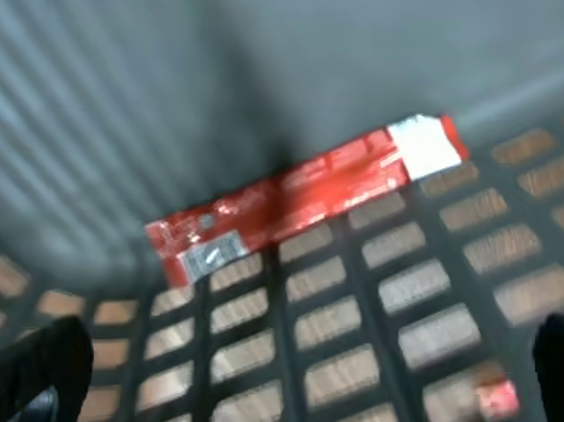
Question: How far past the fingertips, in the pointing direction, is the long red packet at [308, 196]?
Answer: About 4.3 inches

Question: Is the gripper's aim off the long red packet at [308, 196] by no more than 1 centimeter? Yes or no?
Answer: No

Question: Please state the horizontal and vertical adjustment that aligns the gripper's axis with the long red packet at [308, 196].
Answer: Left by 0.1 inches; down by 1.0 inches

